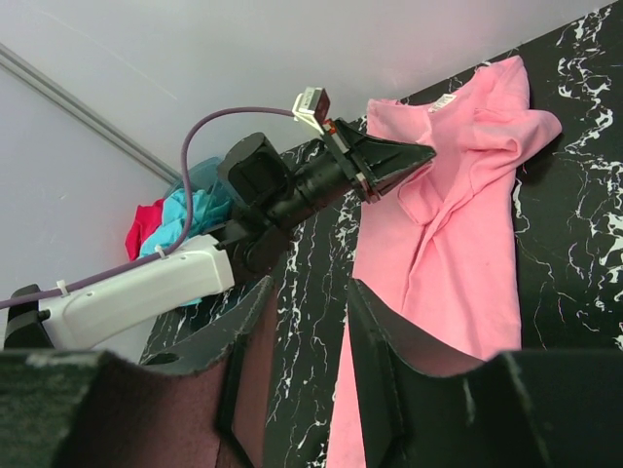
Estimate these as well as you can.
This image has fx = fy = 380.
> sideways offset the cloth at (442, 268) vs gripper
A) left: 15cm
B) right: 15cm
B) right: 15cm
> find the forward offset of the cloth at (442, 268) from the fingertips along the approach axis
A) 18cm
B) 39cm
A) 18cm
